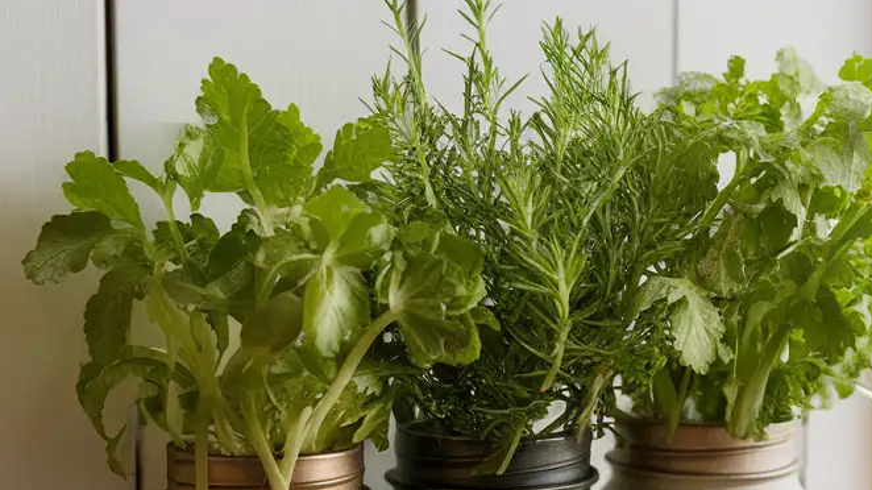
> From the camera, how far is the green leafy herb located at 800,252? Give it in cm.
95.6 cm
